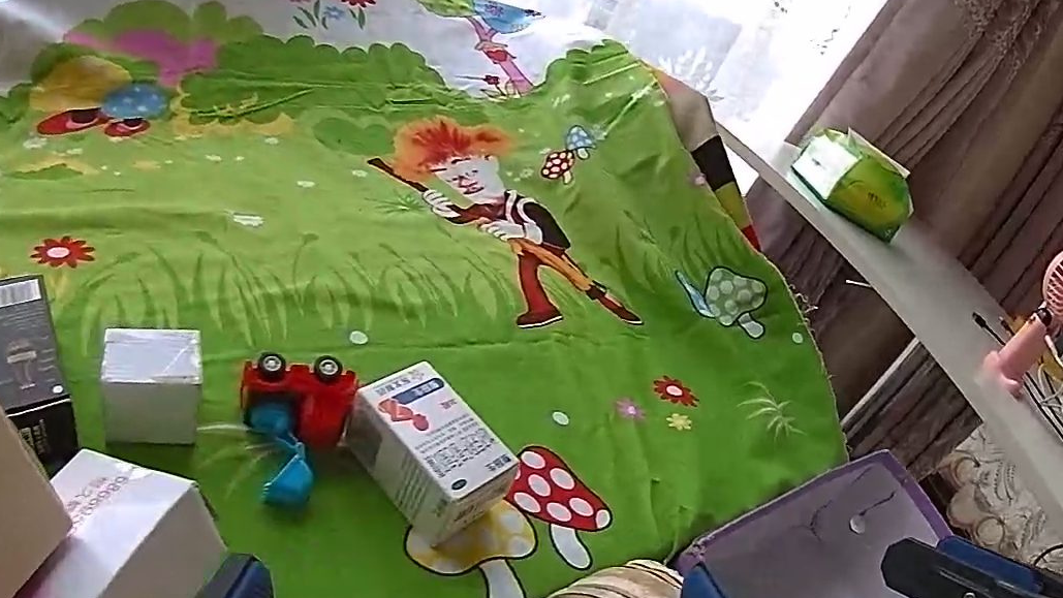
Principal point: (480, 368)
[request] With the camera at the origin and axes x right, y down, z forward, what are the coordinates of the red toy car in mm?
[reply] (-76, 2, 274)
